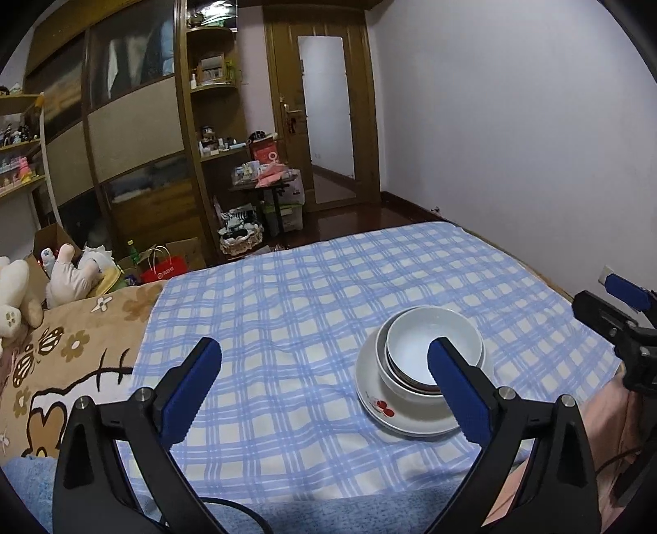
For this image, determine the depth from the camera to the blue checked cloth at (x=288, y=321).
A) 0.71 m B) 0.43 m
B) 0.43 m
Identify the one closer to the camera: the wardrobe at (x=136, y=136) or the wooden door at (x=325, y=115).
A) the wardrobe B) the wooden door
A) the wardrobe
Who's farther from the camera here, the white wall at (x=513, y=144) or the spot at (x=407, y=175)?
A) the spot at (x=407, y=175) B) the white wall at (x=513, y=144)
A) the spot at (x=407, y=175)
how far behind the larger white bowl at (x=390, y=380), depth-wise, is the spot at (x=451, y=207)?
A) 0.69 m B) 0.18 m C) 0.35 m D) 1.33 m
D) 1.33 m
